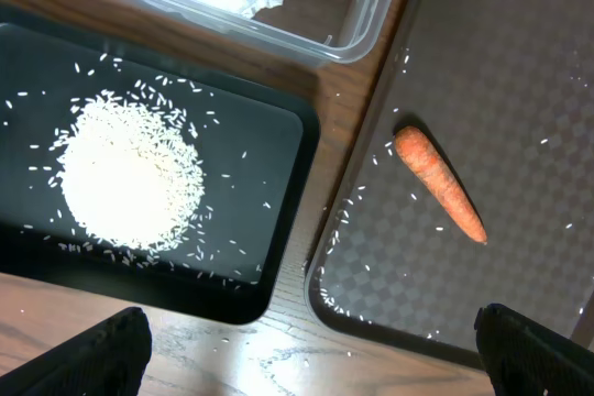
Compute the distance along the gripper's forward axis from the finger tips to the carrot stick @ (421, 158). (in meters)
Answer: 0.204 m
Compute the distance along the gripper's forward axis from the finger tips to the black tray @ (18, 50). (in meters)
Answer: 0.221 m
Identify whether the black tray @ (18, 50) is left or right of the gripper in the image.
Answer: left
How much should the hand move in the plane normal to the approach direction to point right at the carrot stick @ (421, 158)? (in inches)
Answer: 3.6 in to the right and 1.0 in down
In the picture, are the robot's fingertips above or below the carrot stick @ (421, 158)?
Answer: below
